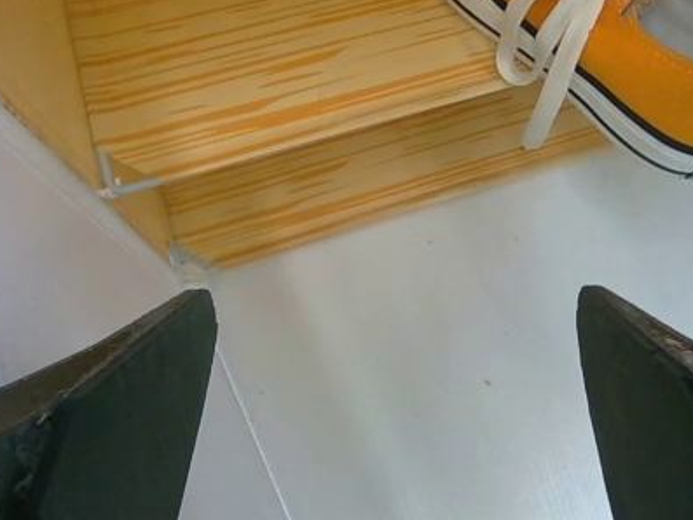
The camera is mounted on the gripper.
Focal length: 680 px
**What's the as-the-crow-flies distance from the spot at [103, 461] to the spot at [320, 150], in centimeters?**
approximately 39.4 cm

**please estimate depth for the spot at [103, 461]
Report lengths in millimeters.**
approximately 102 mm

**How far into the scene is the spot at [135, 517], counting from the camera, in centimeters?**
approximately 11.3 cm

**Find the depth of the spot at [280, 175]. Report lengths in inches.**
approximately 18.8 in

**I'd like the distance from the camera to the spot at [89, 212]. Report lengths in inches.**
approximately 11.5 in

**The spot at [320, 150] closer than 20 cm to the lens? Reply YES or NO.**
NO

